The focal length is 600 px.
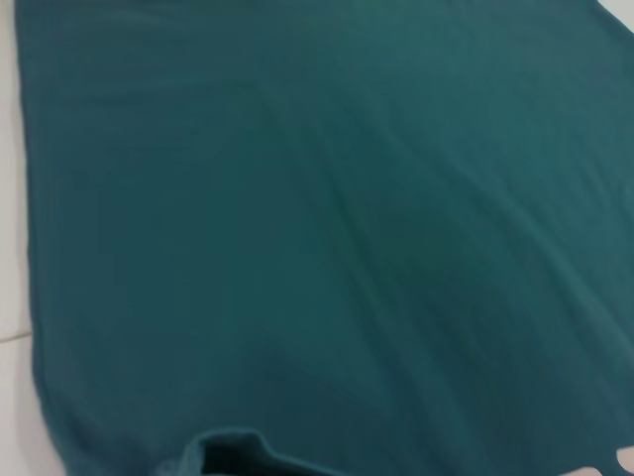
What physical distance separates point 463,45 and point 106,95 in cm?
29.6

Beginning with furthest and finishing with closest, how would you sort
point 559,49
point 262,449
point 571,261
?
point 559,49 → point 571,261 → point 262,449

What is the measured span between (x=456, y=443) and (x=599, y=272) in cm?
15.2

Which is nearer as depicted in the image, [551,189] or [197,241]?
[197,241]

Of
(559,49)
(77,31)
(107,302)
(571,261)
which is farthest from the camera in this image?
(559,49)

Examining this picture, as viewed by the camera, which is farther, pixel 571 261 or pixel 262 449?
pixel 571 261

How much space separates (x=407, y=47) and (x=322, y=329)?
0.294m

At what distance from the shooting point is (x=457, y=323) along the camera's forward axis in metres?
0.322

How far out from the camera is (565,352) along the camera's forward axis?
31.8 cm

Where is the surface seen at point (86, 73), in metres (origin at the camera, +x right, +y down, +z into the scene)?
(-0.155, -0.116, 0.422)

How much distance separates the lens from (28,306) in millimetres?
298

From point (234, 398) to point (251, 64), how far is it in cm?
27.5

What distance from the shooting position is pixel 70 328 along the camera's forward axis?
28.9cm

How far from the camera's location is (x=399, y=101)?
0.451m

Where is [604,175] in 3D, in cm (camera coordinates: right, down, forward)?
(20.4, -4.6, 42.3)

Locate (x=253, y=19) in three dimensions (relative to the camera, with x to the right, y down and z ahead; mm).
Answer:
(-47, -183, 500)

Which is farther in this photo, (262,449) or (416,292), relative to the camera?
(416,292)

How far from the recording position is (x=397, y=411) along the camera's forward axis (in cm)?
28.3

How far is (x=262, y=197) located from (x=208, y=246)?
5.0 cm

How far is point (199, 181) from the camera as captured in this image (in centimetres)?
36.9

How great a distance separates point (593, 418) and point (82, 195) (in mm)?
295

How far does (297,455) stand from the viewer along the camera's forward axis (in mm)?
261

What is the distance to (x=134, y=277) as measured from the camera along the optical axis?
31.5 cm
